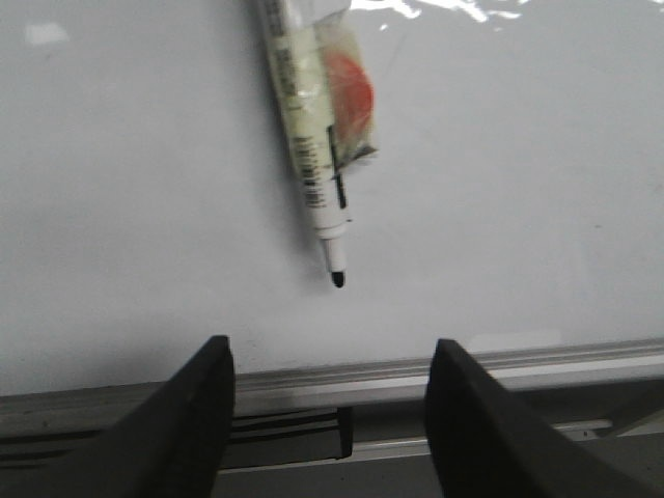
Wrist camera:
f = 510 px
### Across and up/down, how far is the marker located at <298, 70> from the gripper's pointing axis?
Move 0.9 cm to the left and 6.3 cm up.

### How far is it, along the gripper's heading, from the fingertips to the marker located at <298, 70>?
About 5.9 cm along the axis.

